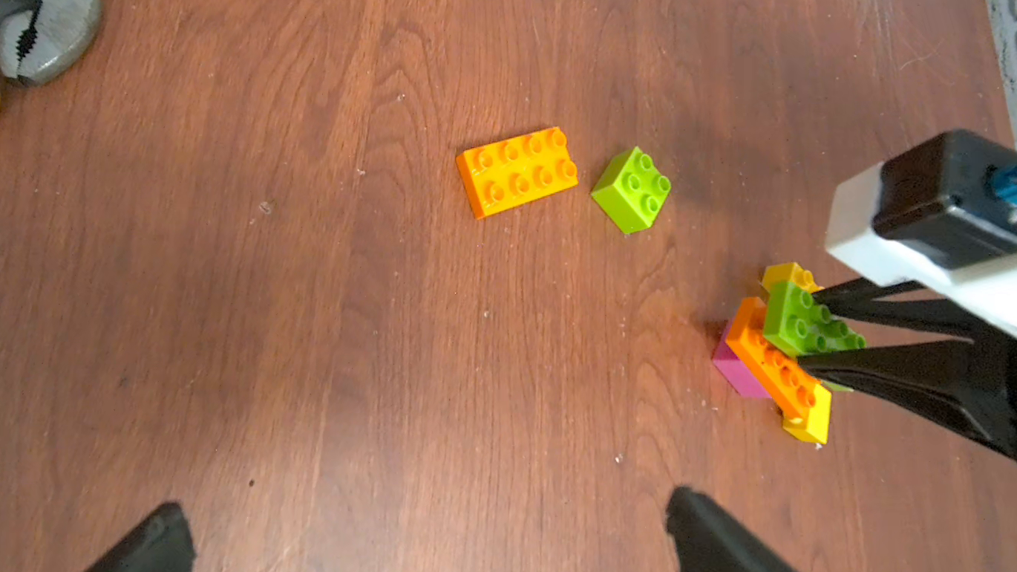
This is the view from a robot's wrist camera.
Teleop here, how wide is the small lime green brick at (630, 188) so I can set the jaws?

It measures about 4 cm.

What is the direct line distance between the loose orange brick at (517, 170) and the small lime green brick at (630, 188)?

My estimate is 7 cm.

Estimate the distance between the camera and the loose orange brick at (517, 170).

It's 26 cm away.

